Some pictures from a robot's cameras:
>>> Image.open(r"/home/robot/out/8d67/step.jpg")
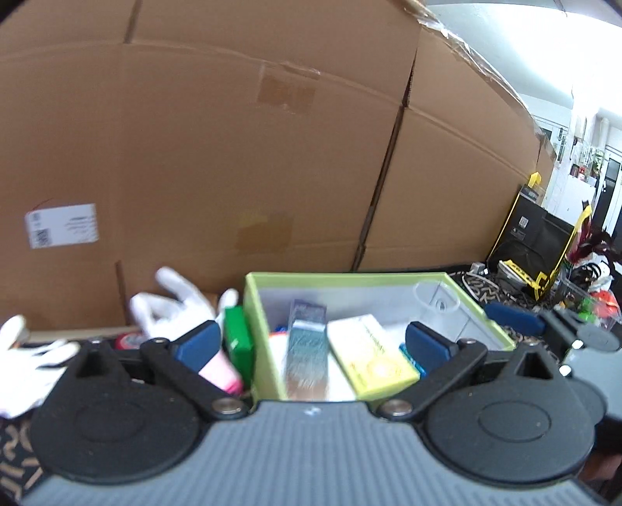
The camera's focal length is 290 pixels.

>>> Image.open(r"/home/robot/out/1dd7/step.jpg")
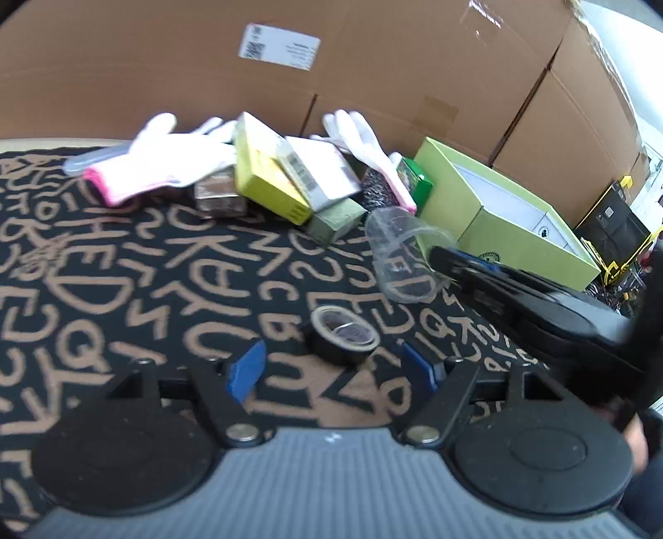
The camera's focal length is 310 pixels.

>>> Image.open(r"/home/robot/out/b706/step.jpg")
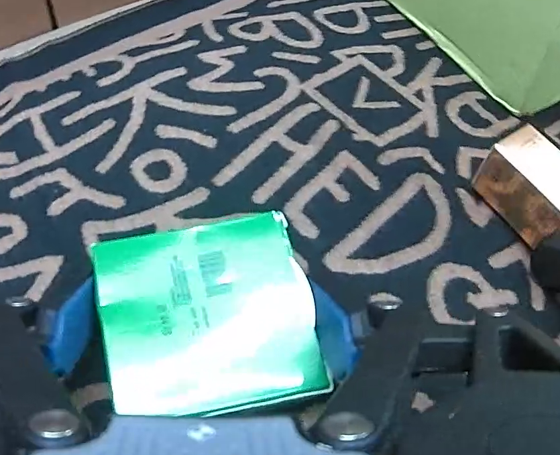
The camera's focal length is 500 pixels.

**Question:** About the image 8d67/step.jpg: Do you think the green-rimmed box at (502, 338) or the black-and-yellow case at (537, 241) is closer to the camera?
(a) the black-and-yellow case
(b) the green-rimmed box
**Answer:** (b) the green-rimmed box

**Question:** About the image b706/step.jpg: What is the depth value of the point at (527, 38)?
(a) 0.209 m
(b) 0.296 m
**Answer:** (a) 0.209 m

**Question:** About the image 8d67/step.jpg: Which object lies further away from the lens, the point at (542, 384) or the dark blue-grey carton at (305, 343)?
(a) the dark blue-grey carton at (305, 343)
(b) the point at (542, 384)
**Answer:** (a) the dark blue-grey carton at (305, 343)

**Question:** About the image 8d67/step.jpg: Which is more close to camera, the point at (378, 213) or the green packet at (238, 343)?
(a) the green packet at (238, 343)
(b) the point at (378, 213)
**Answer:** (a) the green packet at (238, 343)

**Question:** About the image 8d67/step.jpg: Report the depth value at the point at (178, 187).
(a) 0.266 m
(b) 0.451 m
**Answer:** (a) 0.266 m

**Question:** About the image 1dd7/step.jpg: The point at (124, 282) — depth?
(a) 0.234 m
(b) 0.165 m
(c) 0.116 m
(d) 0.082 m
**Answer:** (b) 0.165 m

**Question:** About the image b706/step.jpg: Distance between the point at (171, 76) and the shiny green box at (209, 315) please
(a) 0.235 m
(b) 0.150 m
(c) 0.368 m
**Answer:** (b) 0.150 m

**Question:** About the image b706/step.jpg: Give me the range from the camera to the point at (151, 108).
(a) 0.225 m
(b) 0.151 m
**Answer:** (a) 0.225 m

